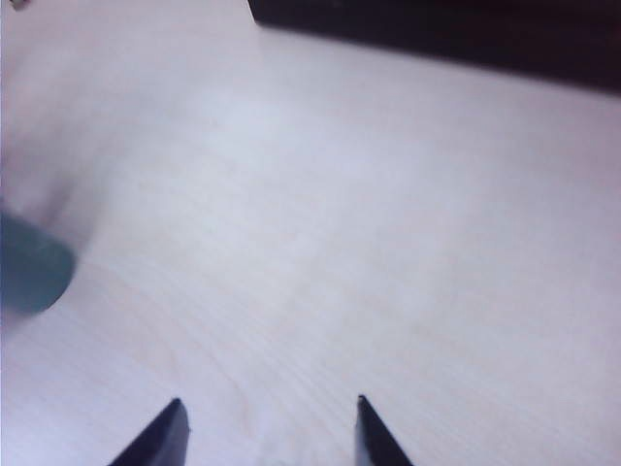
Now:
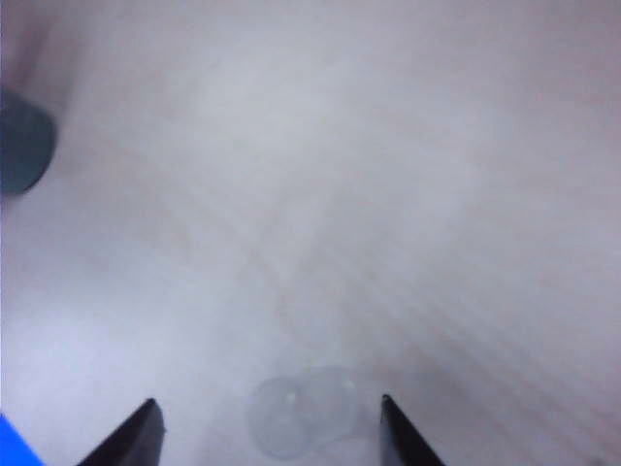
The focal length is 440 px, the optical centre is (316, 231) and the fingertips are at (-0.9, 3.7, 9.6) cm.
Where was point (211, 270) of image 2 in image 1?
[190, 386]
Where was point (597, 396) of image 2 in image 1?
out of view
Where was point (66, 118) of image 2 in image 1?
[83, 257]
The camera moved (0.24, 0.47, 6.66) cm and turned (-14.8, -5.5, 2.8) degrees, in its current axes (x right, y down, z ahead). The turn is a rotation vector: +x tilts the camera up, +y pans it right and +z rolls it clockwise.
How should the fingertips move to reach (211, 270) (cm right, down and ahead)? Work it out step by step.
In image 1: (190, 386)
Lens distortion: small
Without the rotation = (190, 386) rotated by (14.8, 5.5, -2.8) degrees = (245, 269)
Parallax in x = 245 - 211 = 34 px
Pixels from centre = 245 - 316 = -71 px
Depth = (focal length × move right - pixels from centre × move ahead) / parallax = (440 × 0.24 - (-71) × 6.66) / 34 = (105.6 - (-472.86)) / 34 = 578.46 / 34 = 17.0 cm
Right of the camera = (x - centre x) × depth / focal length = (211 - 316) × 17.0 / 440 = -4.1 cm
Down from the camera = (y - centre y) × depth / focal length = (270 - 231) × 17.0 / 440 = 1.5 cm
Offset = (right, down, depth) - fingertips = (-4.1, 1.5, 17.0) - (-0.9, 3.7, 9.6) = (-3.2, -2.2, 7.4) cm
Is that point where the fingertips would close? no
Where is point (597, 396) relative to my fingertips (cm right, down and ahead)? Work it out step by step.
In image 1: out of view, so can't triangulate
Depth ≈ 11.0 cm
Right of the camera = (x - centre x) × depth / focal length = (597 - 316) × 11.0 / 440 = 7.0 cm
Down from the camera = (y - centre y) × depth / focal length = (396 - 231) × 11.0 / 440 = 4.1 cm
Offset = (right, down, depth) - fingertips = (7.0, 4.1, 11.0) - (-0.9, 3.7, 9.6) = (7.9, 0.4, 1.4) cm
Is that point where the fingertips would close? no
